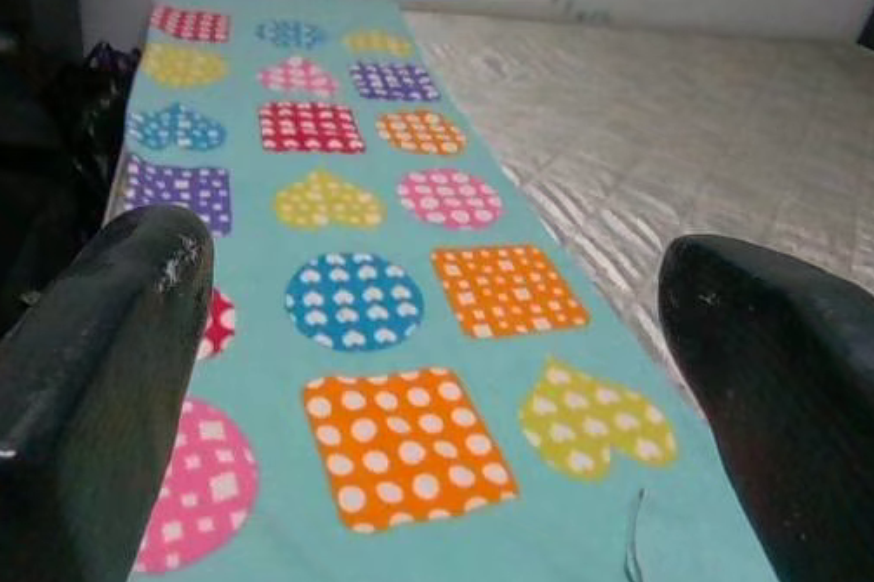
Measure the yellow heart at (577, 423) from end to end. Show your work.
Physical size ≈ 12.3 cm
Endpoints: (524, 402), (672, 461)
Size in pixels = √((672 - 524)² + (461 - 402)²) = 159 px
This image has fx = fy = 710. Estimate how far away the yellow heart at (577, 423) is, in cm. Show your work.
Distance from the camera = focal length · physical size / size in pixels = 710 · 12.3 / 159 = 54.9 cm
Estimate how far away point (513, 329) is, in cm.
66.9
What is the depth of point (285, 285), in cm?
67.8
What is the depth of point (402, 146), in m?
0.95
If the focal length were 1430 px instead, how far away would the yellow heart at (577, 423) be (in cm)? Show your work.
Distance from the camera = focal length · physical size / size in pixels = 1430 · 12.3 / 159 = 110.6 cm
